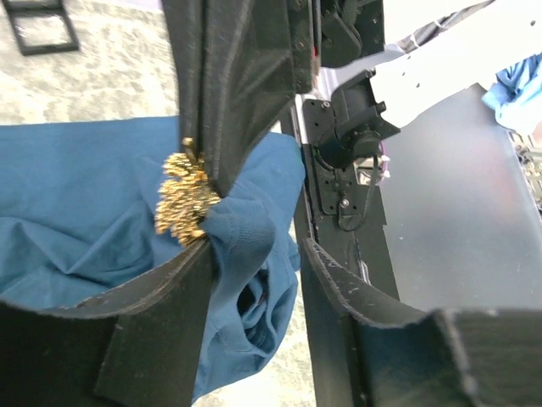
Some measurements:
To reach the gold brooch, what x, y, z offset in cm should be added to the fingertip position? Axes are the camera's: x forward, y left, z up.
-2.6, 2.5, 2.1
